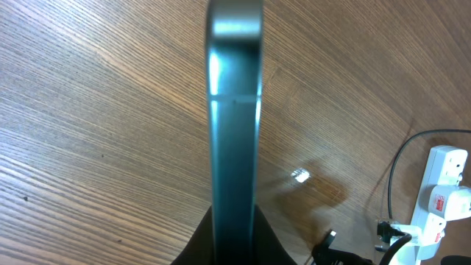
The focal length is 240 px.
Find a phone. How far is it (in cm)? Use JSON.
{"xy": [235, 132], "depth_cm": 5.3}
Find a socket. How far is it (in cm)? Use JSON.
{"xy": [441, 199], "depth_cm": 36.4}
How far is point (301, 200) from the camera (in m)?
0.340
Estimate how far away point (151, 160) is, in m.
0.266
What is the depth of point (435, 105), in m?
0.373
